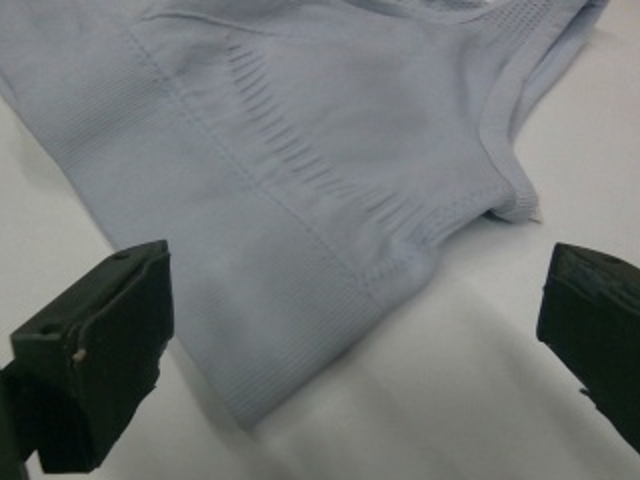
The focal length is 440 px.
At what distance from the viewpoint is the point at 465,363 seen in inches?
5.60

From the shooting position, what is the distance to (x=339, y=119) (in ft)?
0.617

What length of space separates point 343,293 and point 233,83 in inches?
4.22

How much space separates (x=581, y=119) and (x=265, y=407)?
0.722 feet

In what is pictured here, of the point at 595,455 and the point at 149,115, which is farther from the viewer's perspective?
the point at 149,115

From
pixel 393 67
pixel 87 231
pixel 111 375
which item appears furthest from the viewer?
pixel 393 67

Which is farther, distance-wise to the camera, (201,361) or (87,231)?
(87,231)

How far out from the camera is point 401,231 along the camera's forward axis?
160mm

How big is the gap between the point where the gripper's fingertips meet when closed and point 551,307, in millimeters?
47

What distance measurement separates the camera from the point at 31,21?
0.241 m

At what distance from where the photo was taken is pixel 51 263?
151 mm

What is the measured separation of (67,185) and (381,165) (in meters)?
0.128

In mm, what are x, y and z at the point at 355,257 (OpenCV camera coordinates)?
(12, 6, 152)

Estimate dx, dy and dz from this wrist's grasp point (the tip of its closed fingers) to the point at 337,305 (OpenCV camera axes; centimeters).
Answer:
(-0.1, 1.5, 2.9)

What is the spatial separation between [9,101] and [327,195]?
0.541 feet

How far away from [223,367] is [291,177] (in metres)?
0.076

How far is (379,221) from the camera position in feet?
0.531

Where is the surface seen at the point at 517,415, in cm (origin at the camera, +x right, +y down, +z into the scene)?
(6.0, 5.3, 13.3)

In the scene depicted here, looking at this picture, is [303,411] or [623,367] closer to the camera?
[623,367]

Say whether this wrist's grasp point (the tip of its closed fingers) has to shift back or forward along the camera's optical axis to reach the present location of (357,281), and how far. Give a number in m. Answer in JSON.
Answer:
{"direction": "forward", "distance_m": 0.035}

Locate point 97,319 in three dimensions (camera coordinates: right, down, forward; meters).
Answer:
(-0.034, 0.012, 0.065)

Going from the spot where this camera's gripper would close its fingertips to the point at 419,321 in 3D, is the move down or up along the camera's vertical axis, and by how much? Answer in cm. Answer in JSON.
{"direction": "down", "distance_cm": 2.1}

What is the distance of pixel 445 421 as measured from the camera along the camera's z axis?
0.130 m

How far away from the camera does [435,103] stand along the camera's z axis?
207 millimetres

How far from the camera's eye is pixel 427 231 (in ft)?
0.523

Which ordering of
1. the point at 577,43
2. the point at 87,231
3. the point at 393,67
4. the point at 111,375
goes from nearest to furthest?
the point at 111,375, the point at 87,231, the point at 393,67, the point at 577,43

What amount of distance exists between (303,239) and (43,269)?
0.301 feet
